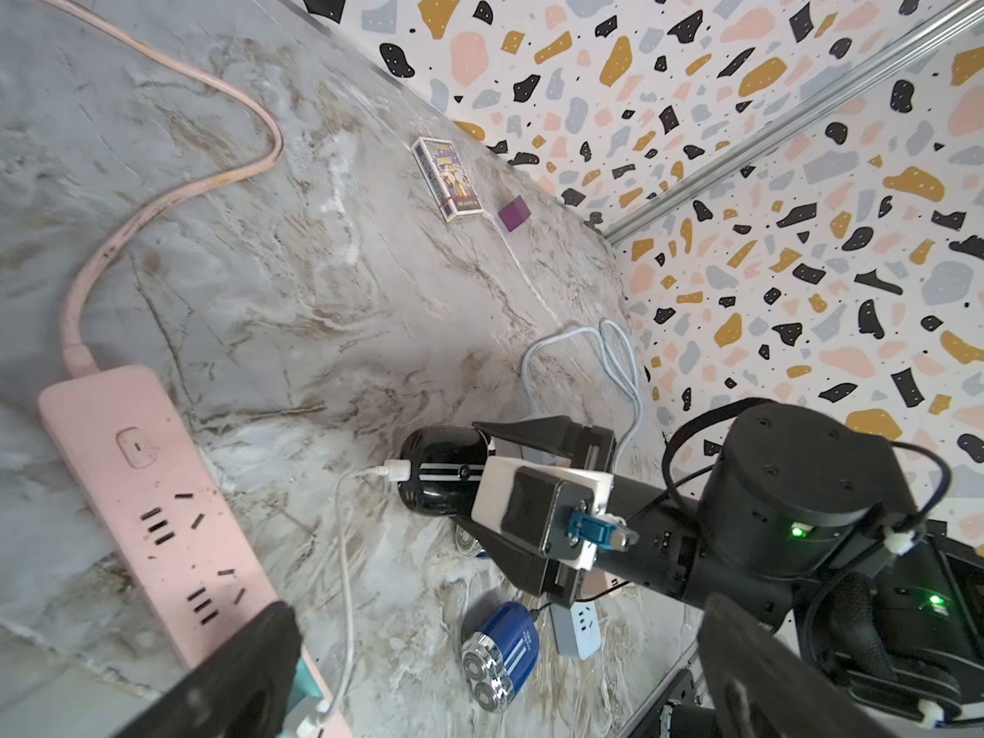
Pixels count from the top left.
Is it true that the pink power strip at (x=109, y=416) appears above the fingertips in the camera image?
Yes
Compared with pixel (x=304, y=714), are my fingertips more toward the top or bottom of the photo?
Top
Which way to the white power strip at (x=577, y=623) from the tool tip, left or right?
Right
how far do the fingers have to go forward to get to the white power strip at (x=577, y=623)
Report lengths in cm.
19.4 cm
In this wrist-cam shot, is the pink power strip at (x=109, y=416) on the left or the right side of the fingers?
Left
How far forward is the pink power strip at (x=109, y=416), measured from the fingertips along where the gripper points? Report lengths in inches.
4.0 in
